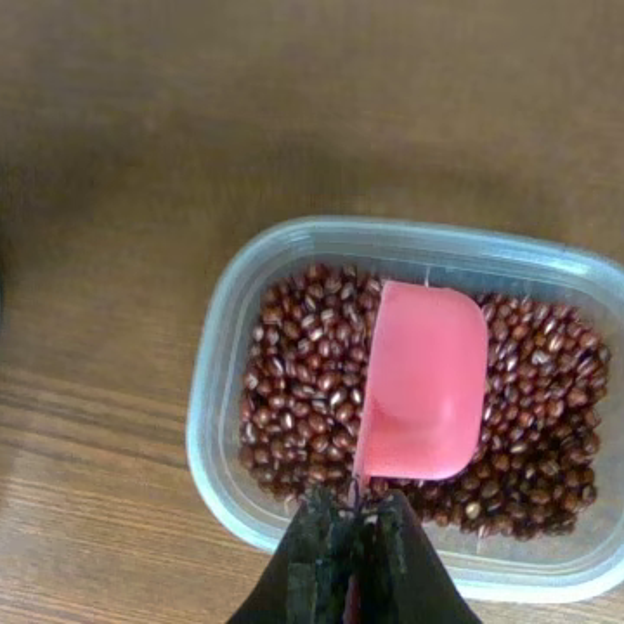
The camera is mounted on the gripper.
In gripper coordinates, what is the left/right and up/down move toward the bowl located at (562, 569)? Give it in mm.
64 mm to the right / 82 mm down
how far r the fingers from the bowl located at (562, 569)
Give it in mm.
About 120 mm
